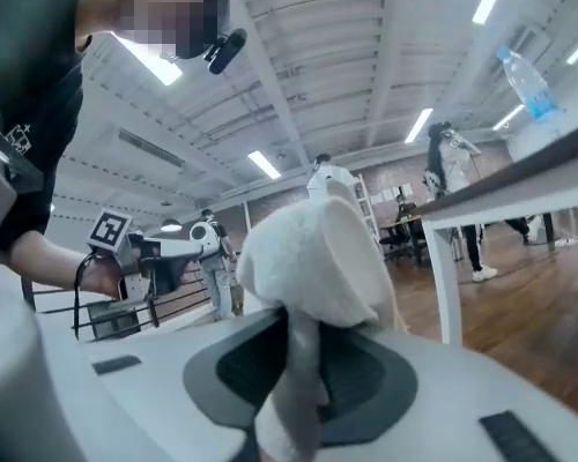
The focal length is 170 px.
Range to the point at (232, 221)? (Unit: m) 4.91
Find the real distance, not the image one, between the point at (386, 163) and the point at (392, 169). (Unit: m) 0.22
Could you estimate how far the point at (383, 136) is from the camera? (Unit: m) 3.61
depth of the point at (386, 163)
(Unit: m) 3.95
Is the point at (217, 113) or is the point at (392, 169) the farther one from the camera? point at (392, 169)
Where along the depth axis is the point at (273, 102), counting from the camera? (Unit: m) 1.99
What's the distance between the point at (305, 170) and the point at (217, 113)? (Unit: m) 2.48
